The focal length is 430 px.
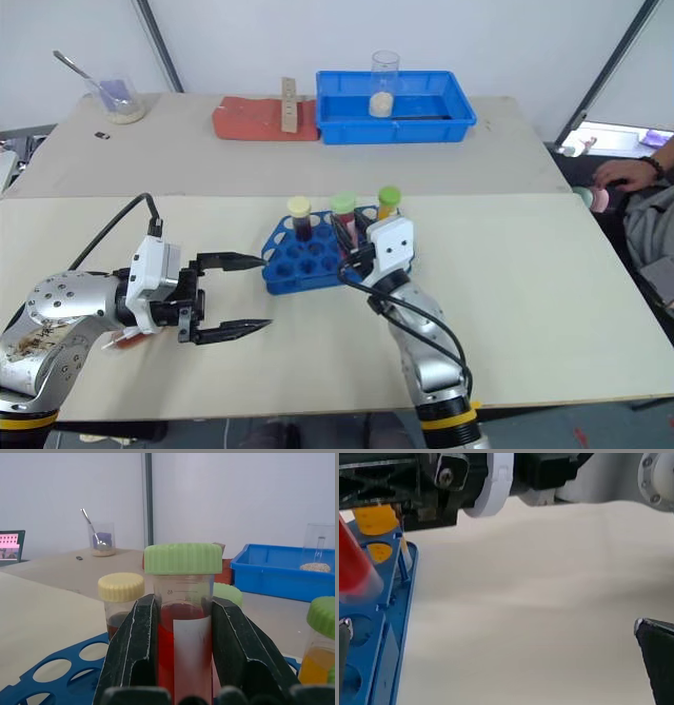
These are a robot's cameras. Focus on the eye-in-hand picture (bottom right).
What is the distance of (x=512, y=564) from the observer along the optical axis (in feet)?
1.065

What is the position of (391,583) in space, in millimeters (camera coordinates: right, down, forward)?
(-66, 3, 242)

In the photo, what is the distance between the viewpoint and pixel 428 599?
298 millimetres

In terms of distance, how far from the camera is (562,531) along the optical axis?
35.5 centimetres

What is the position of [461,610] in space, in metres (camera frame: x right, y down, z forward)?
(-0.031, 0.022, 0.288)

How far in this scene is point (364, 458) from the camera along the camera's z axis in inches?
6.49

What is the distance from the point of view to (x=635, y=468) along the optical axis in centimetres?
22.7

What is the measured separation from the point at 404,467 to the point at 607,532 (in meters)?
0.217

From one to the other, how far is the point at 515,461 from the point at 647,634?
4.95 inches

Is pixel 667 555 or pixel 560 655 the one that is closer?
pixel 560 655

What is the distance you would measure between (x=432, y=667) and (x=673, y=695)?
182mm

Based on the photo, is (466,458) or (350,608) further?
(350,608)

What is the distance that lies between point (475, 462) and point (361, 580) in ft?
0.288

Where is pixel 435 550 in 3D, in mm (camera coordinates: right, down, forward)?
(-57, -22, 341)

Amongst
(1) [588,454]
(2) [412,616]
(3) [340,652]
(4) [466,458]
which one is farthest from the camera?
(2) [412,616]

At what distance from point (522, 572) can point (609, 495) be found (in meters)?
0.102

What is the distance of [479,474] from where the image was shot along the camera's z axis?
18.6 cm

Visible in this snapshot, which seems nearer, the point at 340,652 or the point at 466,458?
the point at 340,652

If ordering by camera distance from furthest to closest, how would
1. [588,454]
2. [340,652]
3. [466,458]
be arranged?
1. [588,454]
2. [466,458]
3. [340,652]

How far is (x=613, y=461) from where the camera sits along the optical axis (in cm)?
22.1

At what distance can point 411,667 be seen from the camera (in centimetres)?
25.1

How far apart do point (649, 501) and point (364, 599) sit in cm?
16.0

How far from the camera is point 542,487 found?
0.202 m
